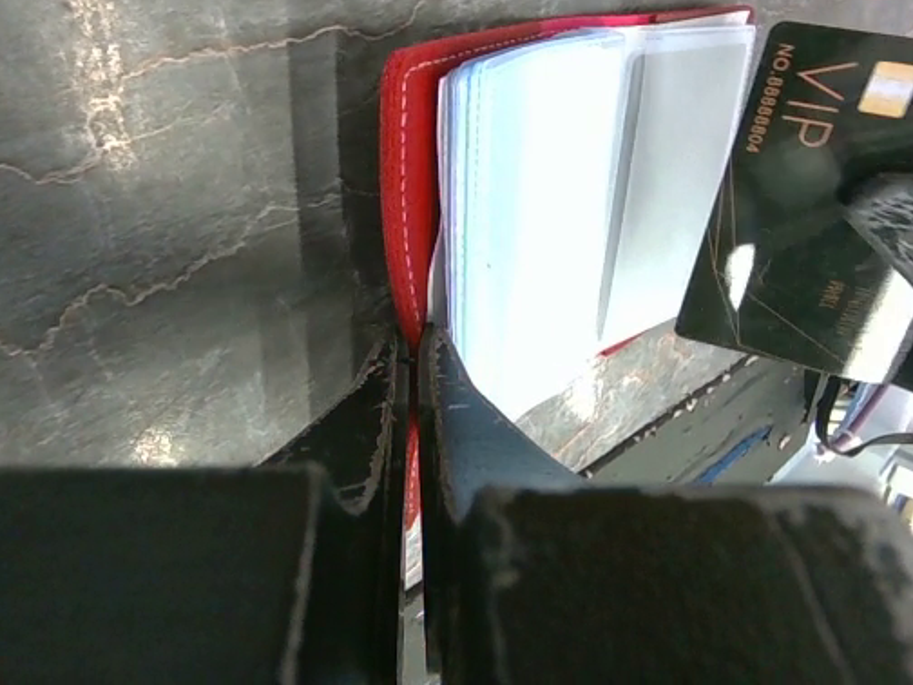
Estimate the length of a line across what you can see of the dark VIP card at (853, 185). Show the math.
Real size ≈ 8.1 cm
Edges: (799, 362), (899, 38)
Size in the image = √((899 − 799)² + (362 − 38)²) = 339 px
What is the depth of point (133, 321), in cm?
12.3
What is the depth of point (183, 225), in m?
0.123
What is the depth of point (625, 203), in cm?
18.1
